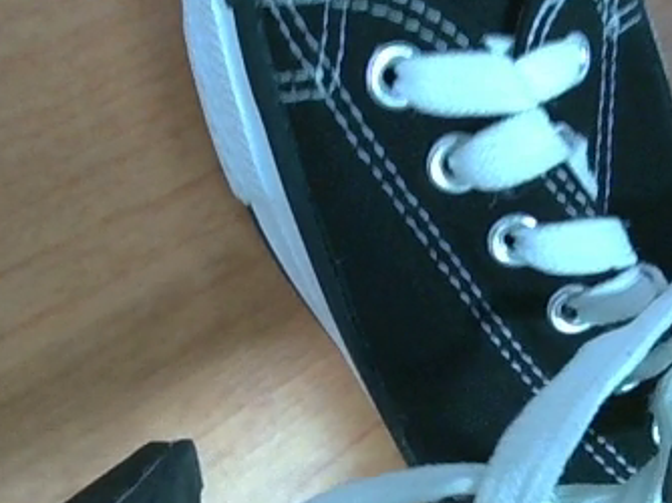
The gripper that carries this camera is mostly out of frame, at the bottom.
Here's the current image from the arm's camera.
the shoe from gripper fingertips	62 mm.
